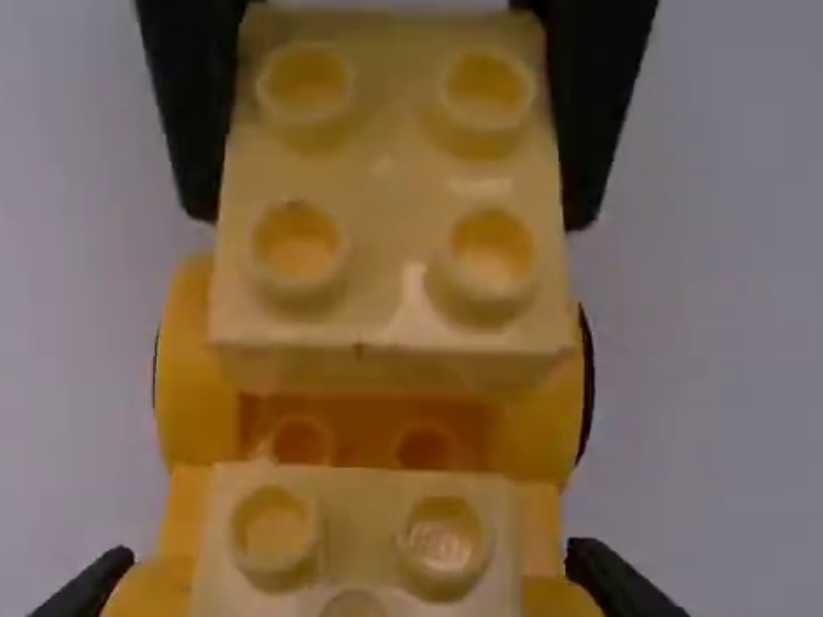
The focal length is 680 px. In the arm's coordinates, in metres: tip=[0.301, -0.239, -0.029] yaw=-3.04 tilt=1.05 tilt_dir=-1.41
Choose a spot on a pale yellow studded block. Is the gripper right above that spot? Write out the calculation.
Pale yellow studded block: at (362, 520)
Going straight down, the gripper lands at: (354, 581)
Error right in the picture ≈ 0.005 m
Error up in the picture ≈ -0.003 m
Picture right, in the arm's axes = (cos(yaw), sin(yaw)) = (cos(-3.04), sin(-3.04)) = (-0.995, -0.101)
Picture up, in the arm's axes = (-sin(yaw), cos(yaw)) = (0.101, -0.995)
Move = error right * picture right + error up * picture up = 0.005 * (-0.995, -0.101) + (-0.003) * (0.101, -0.995) = (-0.005, 0.002) m
New position = tip + move = (0.301, -0.239) + (-0.005, 0.002) = (0.296, -0.237) m
Length of the move = sqrt((-0.005)^2 + 0.002^2) = 0.005 m
Lined up (within 0.02 m)? 0.005 < 0.02, so yes
